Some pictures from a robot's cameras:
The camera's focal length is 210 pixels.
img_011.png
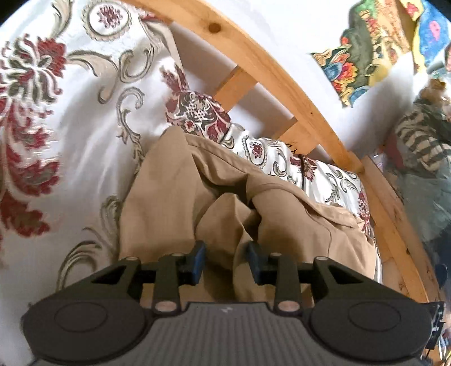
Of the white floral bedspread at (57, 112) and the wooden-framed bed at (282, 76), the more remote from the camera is the wooden-framed bed.
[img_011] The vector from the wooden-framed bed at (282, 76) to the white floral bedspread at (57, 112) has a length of three hundred sixty-seven millimetres.
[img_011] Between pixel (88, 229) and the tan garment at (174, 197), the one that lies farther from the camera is the tan garment at (174, 197).
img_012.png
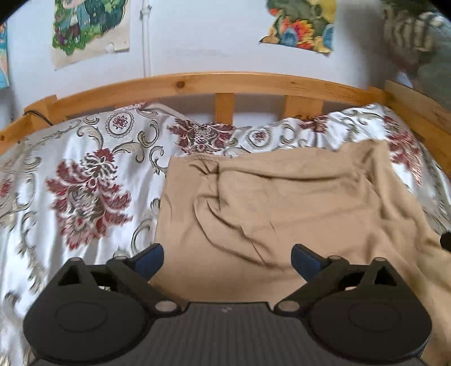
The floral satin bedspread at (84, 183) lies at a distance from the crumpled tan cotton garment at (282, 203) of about three hundred thirty-one millimetres.
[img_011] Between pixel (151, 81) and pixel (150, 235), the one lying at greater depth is pixel (151, 81).
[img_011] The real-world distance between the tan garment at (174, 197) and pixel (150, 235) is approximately thirty-six millimetres.
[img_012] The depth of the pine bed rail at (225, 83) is four hundred fifty-nine millimetres.
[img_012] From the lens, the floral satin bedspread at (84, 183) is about three hundred two millimetres away.
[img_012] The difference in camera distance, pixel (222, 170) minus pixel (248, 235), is sixty-one millimetres.
